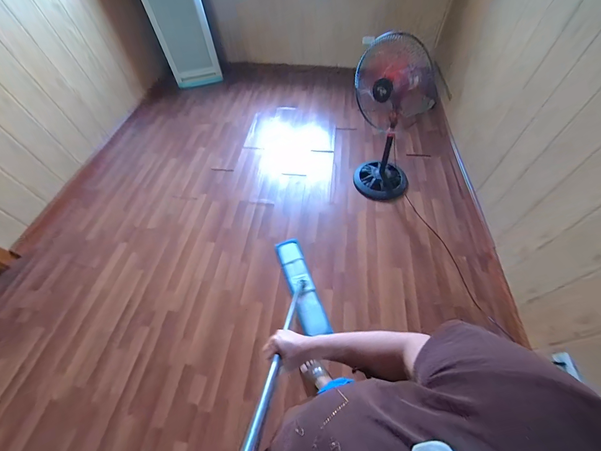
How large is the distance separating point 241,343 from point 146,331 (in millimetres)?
532

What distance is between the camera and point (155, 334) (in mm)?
1379

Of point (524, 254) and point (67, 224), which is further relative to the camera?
point (67, 224)

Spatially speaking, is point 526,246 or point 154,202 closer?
point 526,246

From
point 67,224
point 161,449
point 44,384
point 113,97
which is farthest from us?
point 113,97

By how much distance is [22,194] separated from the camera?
1637mm

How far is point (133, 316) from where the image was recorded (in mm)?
1432

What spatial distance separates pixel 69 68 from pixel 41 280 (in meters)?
1.47

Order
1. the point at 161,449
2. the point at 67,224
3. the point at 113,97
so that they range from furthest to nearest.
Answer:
the point at 113,97 → the point at 67,224 → the point at 161,449

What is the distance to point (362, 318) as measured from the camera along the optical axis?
1362 millimetres

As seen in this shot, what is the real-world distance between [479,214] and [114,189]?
8.463 ft

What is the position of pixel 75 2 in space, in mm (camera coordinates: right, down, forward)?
(-1570, -1556, 1783)

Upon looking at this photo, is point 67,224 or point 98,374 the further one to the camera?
point 67,224

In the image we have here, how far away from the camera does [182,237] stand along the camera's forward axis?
167.6 centimetres

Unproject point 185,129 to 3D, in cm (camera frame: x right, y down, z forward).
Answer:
(-104.7, -87.2, 233.3)

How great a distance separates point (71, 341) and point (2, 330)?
42.8 centimetres

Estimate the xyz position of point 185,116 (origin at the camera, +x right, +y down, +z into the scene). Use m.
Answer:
(-1.110, -1.054, 2.465)

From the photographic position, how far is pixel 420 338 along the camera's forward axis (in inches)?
15.06

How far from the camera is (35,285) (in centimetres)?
157.8

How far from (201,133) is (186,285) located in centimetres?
138.9

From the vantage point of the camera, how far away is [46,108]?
1.71 metres

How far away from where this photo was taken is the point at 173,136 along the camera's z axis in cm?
225.4

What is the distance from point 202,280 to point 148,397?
0.60 metres
